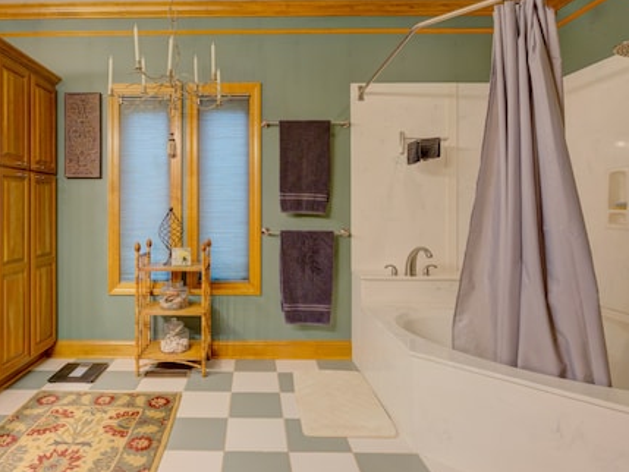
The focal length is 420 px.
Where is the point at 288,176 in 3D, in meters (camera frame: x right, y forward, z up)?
(-0.20, 2.88, 0.42)

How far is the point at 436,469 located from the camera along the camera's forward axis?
1.88 m

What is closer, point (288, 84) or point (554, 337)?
point (554, 337)

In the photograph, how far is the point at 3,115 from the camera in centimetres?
211

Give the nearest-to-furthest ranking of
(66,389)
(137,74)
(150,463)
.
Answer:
(150,463)
(66,389)
(137,74)

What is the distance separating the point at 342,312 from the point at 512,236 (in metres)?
1.51

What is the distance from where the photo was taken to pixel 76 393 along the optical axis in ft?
7.53

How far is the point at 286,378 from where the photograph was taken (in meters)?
2.68

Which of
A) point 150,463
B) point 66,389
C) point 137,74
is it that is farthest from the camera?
point 137,74

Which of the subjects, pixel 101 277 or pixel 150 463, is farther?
pixel 101 277

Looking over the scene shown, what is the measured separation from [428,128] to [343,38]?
886mm

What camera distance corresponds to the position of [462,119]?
3.10m

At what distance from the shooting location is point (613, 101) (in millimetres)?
2573

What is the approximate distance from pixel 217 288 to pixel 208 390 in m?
0.73

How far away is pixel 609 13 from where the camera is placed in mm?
2720

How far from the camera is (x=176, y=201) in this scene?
2.85 metres

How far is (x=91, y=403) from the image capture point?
220cm

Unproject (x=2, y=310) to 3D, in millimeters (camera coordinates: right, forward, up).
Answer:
(-1775, 2165, -425)

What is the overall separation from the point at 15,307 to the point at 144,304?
77cm

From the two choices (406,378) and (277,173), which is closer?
(406,378)

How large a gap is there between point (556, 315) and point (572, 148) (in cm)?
155

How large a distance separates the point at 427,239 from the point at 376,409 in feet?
4.20

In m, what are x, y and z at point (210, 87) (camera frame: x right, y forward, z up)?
(-0.73, 2.75, 1.03)
